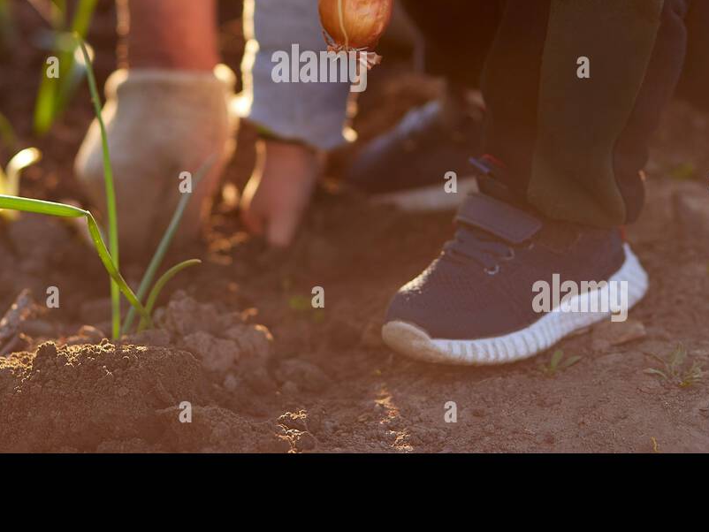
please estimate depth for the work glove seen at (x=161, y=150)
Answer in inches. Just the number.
51.0
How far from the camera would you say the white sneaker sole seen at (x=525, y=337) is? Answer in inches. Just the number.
42.6
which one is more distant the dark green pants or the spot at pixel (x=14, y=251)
spot at pixel (x=14, y=251)
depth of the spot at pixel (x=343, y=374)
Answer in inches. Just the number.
43.7
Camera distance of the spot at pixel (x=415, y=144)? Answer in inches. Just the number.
54.6
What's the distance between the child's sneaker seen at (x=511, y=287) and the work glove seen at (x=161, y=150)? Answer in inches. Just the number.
12.5
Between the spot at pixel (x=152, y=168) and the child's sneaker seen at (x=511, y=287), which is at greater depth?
spot at pixel (x=152, y=168)
